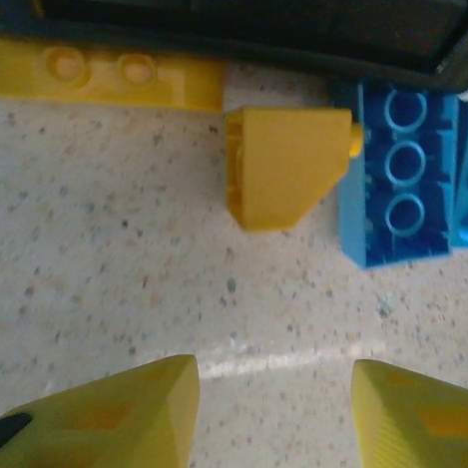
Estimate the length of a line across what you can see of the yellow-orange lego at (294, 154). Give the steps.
Physical size ~ 2.9 cm
Opposite edges: (294, 109), (294, 225)
Size in the image = 225 - 109 = 116 px
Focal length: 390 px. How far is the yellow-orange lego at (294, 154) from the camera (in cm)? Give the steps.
Distance = focal length * physical size / size in the image = 390 * 2.9 / 116 = 9.8 cm
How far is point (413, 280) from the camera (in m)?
0.157
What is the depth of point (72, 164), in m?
0.115
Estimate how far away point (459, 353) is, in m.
0.173
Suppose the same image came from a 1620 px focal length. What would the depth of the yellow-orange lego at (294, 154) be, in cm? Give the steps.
Distance = focal length * physical size / size in the image = 1620 * 2.9 / 116 = 40.5 cm
